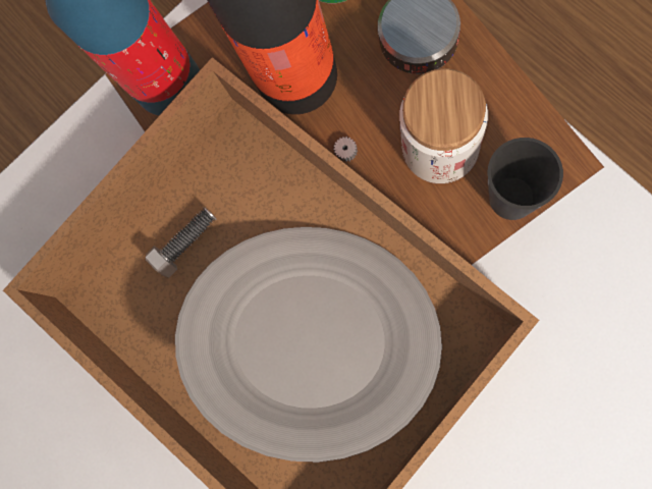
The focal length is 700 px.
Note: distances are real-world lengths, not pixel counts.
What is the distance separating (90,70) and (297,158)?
940 millimetres

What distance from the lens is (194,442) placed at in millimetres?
661

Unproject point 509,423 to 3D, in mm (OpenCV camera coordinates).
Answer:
(177, 172, 665)

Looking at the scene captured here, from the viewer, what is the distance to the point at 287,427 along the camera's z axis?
590 millimetres

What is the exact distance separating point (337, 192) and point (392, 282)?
115 mm

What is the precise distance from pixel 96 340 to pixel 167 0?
1.011 metres

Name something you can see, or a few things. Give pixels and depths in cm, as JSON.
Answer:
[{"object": "can", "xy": [419, 34], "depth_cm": 71.0}, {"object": "bolt", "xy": [178, 243], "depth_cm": 71.5}, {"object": "jar", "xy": [442, 124], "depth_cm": 60.6}, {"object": "plate", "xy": [308, 344], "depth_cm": 64.6}]

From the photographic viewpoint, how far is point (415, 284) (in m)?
0.679

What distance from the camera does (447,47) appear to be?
0.705m

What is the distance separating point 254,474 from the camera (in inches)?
26.97

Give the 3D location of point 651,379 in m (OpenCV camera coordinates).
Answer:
(0.312, 0.129, 0.654)

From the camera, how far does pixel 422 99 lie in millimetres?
613

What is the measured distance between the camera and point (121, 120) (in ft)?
2.544

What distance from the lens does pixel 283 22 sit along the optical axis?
565mm

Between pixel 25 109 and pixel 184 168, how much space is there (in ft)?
3.014

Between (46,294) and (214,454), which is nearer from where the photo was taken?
(214,454)

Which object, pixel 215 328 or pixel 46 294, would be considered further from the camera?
pixel 46 294

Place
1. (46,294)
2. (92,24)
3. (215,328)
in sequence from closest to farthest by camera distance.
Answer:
(92,24) < (215,328) < (46,294)
